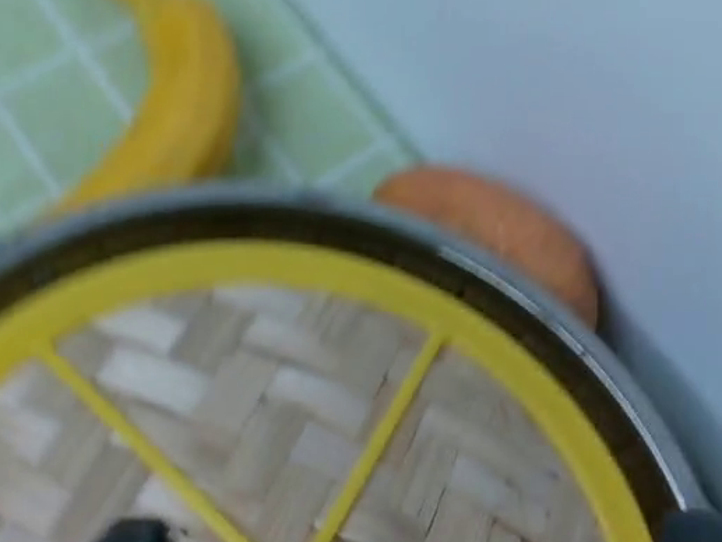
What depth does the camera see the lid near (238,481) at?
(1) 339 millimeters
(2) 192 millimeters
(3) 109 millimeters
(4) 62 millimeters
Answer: (1) 339 millimeters
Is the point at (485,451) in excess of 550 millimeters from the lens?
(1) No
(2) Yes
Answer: (1) No
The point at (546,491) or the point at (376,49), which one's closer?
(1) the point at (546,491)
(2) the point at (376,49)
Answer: (1) the point at (546,491)
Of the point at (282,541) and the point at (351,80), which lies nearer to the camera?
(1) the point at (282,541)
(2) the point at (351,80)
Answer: (1) the point at (282,541)
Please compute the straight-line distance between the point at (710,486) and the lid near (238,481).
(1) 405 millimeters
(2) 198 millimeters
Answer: (2) 198 millimeters
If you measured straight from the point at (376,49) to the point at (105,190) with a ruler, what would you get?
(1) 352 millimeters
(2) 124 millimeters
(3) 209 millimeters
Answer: (2) 124 millimeters
